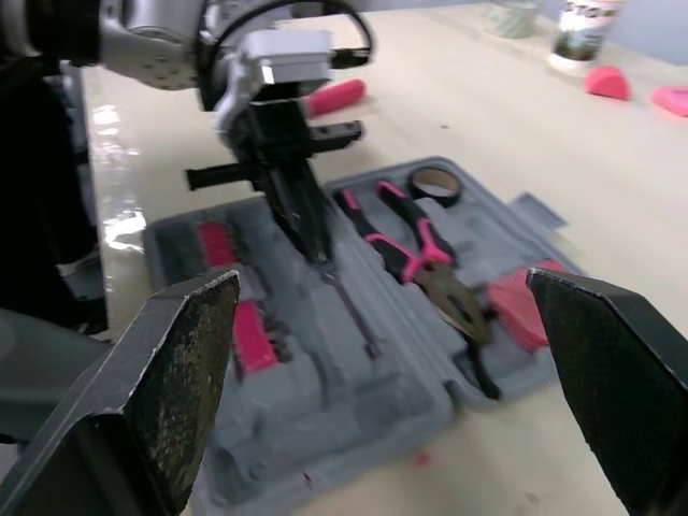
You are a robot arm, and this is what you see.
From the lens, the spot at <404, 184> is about 0.329 m away.
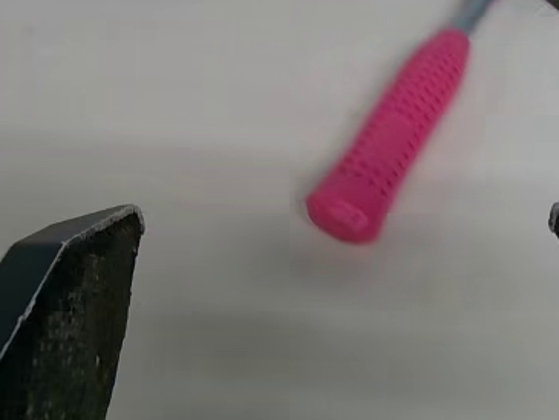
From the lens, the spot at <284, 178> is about 0.187 m away.
